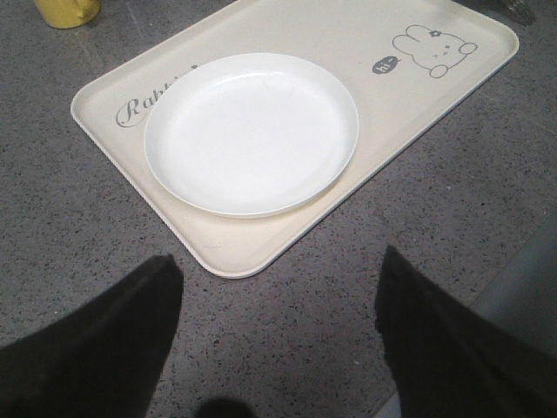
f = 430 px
The tray located at (409,58) and the white plate located at (252,134) are 0.179m apart.
Judging by eye, the tray located at (409,58) is 0.426m from the camera.
Edge to edge, the white plate spans 0.180m.
The depth at the white plate is 0.380m.
